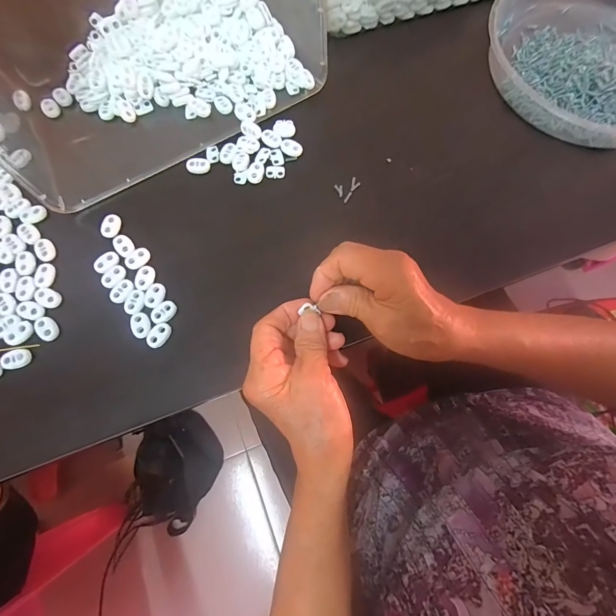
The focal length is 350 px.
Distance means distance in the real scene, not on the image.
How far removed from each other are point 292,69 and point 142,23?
0.498 ft

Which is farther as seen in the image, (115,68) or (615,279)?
(615,279)

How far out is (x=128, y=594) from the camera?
34.00 inches

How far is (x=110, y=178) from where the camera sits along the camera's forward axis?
0.34 m

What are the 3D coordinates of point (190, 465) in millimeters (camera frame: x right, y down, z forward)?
(-318, 426, 938)

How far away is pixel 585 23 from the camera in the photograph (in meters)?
0.40

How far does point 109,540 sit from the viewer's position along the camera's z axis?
83.7 centimetres

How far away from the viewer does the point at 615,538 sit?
18.5cm

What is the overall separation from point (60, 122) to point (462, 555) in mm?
518

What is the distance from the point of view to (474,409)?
354 millimetres

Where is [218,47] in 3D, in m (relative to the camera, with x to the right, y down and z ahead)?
(-0.093, -0.269, 0.358)

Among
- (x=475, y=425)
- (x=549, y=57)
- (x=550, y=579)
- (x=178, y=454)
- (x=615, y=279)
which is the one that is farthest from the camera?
(x=615, y=279)

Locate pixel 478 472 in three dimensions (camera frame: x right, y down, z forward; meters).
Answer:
(0.136, 0.131, 0.275)

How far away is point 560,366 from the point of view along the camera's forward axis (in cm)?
25.7

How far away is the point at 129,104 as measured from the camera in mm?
350

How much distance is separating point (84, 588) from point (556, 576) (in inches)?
36.58

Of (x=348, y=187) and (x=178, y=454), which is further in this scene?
(x=178, y=454)

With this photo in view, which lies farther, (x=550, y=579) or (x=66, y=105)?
(x=66, y=105)

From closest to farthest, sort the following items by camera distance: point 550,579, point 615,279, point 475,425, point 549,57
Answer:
1. point 550,579
2. point 475,425
3. point 549,57
4. point 615,279

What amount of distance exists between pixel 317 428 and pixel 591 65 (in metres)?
0.44

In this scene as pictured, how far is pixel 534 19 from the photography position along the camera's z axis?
1.321 ft

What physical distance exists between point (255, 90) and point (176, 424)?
859 millimetres

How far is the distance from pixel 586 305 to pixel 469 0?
1.686 ft
